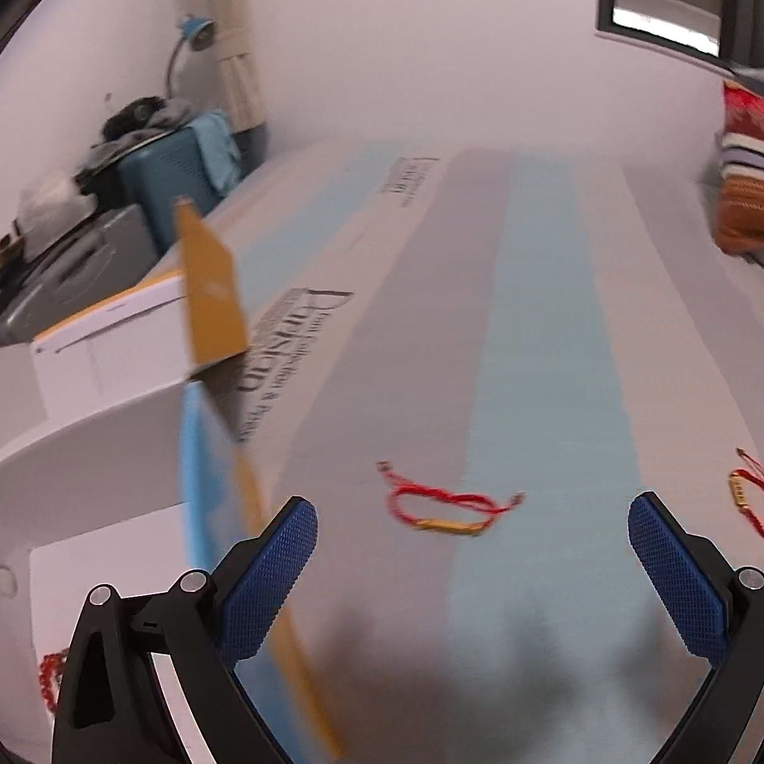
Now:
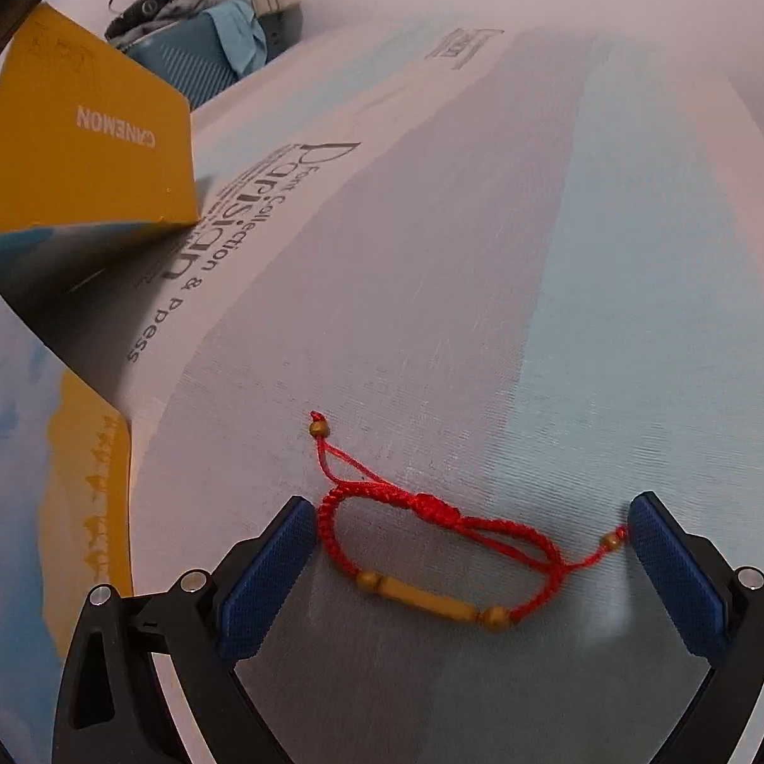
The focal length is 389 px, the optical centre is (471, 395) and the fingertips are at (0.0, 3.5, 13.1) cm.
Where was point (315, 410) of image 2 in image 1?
[378, 460]
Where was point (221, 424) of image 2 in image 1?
[326, 471]
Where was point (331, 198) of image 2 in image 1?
[348, 339]
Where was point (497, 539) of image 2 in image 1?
[467, 503]
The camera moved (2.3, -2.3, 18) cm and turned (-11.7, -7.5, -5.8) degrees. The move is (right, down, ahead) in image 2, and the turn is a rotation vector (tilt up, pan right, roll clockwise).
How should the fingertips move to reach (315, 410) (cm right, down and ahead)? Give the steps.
In image 1: (378, 460)
Lens distortion: small
Corrected for the turn = (378, 460) rotated by (11.7, 7.5, 5.8) degrees = (429, 373)
Parallax in x = 429 − 315 = 114 px
Pixels from centre = 429 − 471 = -42 px
Depth = (focal length × move right − pixels from centre × move ahead) ÷ parallax = (389 × 2.3 − (-42) × 18) ÷ 114 = (894.7 − (-756)) ÷ 114 = 1650.7 ÷ 114 = 14.5 cm
Right of the camera ≈ -6.2 cm
Down from the camera ≈ 0.6 cm
From the fingertips = (right, down, depth) − fingertips = (-6.2, 0.6, 14.5) − (0.0, 3.5, 13.1) = (-6.2, -2.9, 1.4) cm
Between the fingers? no
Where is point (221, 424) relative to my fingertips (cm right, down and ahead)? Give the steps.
In image 1: (326, 471)
Lens distortion: too large to triangulate
Depth by eye ≈ 13.6 cm
Right of the camera ≈ -10.3 cm
Down from the camera ≈ 1.2 cm
From the fingertips = (right, down, depth) − fingertips = (-10.3, 1.2, 13.6) − (0.0, 3.5, 13.1) = (-10.3, -2.3, 0.5) cm
Between the fingers? no
